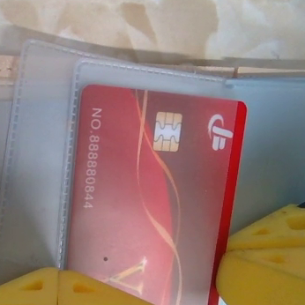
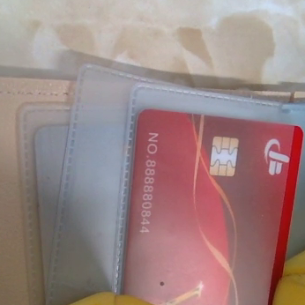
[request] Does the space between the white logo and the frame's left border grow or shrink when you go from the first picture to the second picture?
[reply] Grow.
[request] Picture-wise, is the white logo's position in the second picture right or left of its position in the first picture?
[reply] Right.
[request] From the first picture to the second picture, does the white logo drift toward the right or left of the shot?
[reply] Right.
